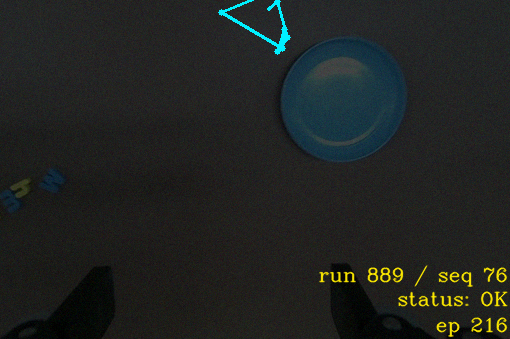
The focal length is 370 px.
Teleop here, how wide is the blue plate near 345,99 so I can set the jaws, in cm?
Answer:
19.9cm
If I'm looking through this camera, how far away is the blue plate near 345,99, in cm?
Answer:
59.7cm
